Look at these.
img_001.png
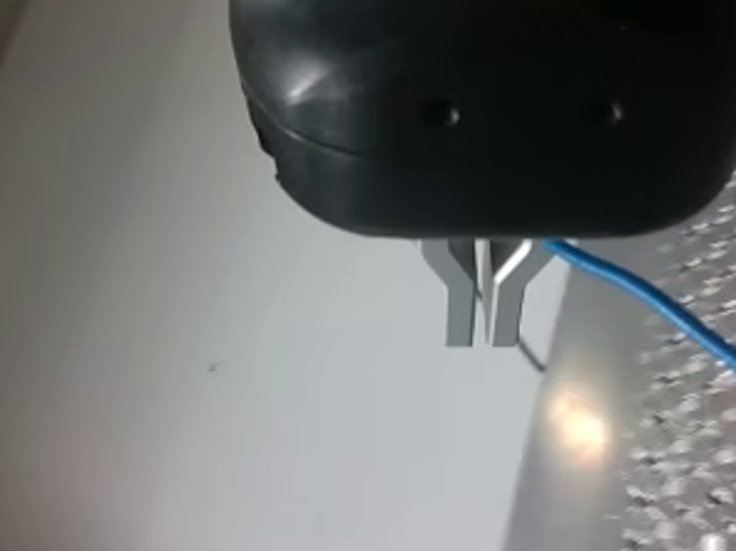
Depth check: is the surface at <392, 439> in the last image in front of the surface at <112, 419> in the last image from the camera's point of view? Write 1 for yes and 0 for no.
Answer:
1
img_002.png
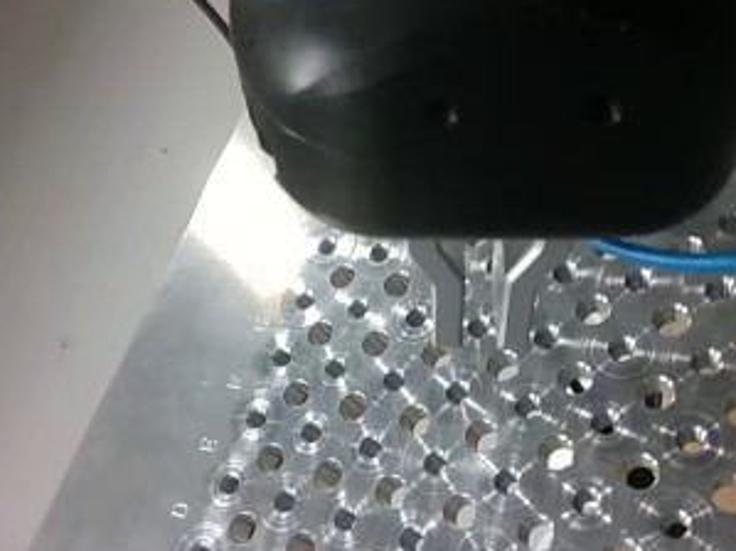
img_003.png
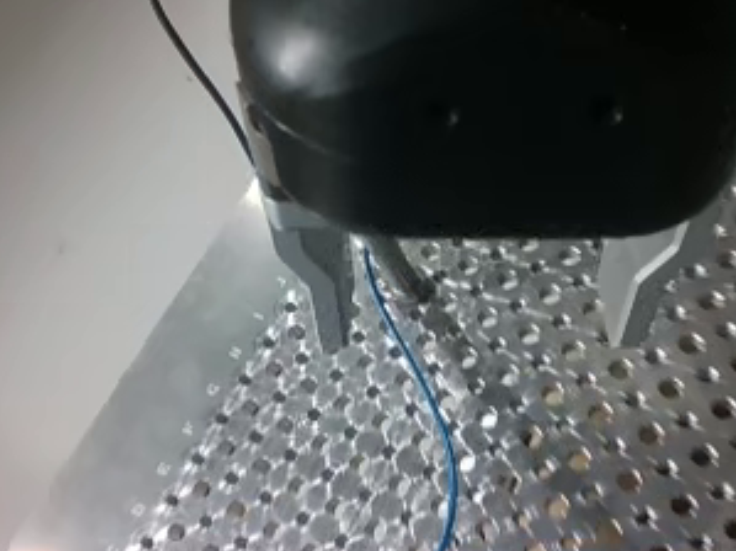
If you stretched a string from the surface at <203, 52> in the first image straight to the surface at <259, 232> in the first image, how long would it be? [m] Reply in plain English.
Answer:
They're about 0.57 m apart.
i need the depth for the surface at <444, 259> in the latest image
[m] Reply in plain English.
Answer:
0.34 m from the camera.
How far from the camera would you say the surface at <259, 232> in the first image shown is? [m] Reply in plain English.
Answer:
The depth is 1.54 m.
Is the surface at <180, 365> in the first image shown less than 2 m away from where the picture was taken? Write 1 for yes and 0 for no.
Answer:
1
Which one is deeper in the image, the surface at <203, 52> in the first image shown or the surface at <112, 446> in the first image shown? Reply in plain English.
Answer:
The surface at <203, 52> in the first image shown is farther.
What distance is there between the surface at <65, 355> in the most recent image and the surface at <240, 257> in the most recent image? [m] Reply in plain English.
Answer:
Approximately 1.06 m.
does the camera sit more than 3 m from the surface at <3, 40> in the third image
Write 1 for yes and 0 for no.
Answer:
0
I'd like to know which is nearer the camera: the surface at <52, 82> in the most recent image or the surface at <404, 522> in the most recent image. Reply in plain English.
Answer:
Should be the surface at <404, 522> in the most recent image.
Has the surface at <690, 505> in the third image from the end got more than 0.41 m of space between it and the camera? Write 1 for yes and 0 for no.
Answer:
0
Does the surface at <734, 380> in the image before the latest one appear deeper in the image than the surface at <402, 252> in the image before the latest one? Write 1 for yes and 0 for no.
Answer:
0
